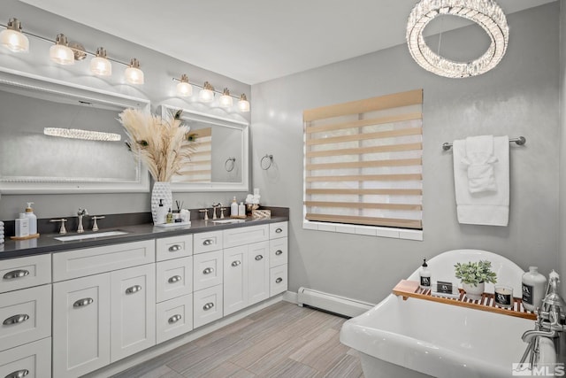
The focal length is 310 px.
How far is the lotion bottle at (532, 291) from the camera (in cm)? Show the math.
Endpoints: (533, 266), (533, 312)
True span ≈ 26.9 cm
Apparent span = 312 − 266 = 46 px
Depth = focal length × true span / apparent span = 310 × 26.9 / 46 = 181.3 cm
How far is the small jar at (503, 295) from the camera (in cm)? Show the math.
Endpoints: (503, 286), (503, 307)
True span ≈ 13.4 cm
Apparent span = 307 − 286 = 21 px
Depth = focal length × true span / apparent span = 310 × 13.4 / 21 = 197.8 cm
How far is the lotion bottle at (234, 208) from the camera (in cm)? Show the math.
Endpoints: (234, 196), (234, 217)
True span ≈ 25.0 cm
Apparent span = 217 − 196 = 21 px
Depth = focal length × true span / apparent span = 310 × 25.0 / 21 = 369.0 cm
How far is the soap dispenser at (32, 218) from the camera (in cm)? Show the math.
Endpoints: (28, 202), (34, 235)
True span ≈ 24.0 cm
Apparent span = √((34 − 28)² + (235 − 202)²) = 34 px
Depth = focal length × true span / apparent span = 310 × 24.0 / 34 = 218.8 cm
